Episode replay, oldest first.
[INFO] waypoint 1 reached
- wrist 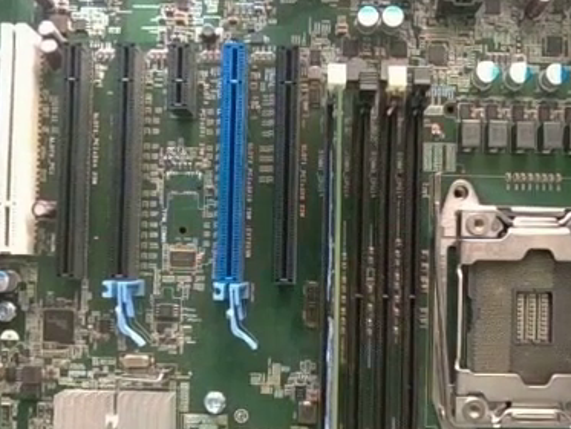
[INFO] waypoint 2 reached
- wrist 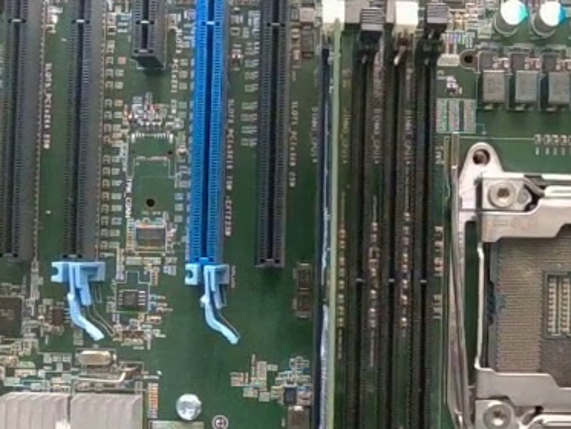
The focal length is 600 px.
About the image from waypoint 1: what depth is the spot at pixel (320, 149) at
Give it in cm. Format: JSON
{"value_cm": 23.6}

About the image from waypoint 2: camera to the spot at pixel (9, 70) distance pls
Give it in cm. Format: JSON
{"value_cm": 19.5}

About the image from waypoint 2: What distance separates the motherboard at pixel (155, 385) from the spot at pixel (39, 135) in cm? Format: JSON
{"value_cm": 9.0}

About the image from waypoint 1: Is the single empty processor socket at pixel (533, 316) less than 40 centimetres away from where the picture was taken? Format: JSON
{"value": true}

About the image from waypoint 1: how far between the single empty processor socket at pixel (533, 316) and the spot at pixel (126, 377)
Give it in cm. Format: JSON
{"value_cm": 15.8}

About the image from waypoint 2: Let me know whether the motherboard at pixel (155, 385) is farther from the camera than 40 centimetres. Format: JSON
{"value": false}

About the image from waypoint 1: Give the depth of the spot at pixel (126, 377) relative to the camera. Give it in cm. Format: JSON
{"value_cm": 23.0}

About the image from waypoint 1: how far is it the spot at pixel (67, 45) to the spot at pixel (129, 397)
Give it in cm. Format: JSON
{"value_cm": 13.5}

